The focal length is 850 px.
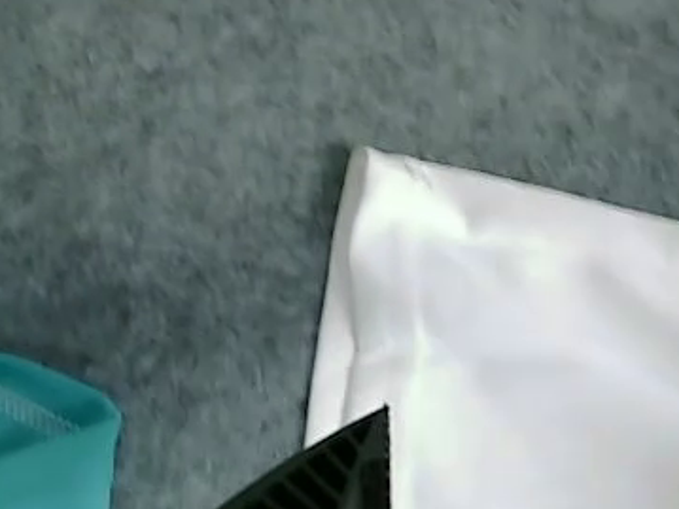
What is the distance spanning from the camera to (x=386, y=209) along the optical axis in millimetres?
239

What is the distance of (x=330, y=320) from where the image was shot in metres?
0.231

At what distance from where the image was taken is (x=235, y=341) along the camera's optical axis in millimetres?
230

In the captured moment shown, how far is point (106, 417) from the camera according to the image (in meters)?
0.218

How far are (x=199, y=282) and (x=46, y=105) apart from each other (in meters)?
0.069

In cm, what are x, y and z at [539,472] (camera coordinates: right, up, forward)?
(5.2, -5.7, 21.6)

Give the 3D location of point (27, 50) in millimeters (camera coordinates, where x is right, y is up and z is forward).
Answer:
(-88, 58, 261)

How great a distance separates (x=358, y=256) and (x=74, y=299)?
0.076 metres

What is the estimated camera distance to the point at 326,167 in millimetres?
246

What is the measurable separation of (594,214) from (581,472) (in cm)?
7.3

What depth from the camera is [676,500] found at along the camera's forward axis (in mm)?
212

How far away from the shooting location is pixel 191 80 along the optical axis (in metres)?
0.256

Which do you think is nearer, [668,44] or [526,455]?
[526,455]

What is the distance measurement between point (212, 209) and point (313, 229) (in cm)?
2.8

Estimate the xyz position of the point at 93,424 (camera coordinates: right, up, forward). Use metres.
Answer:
(-0.059, -0.041, 0.213)

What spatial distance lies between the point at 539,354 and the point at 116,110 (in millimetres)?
137

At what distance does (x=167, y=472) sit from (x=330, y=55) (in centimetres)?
12.7

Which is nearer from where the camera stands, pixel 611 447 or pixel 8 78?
pixel 611 447

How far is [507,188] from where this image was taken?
0.795 ft

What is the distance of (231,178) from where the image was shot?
0.807ft

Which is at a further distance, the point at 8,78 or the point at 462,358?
the point at 8,78
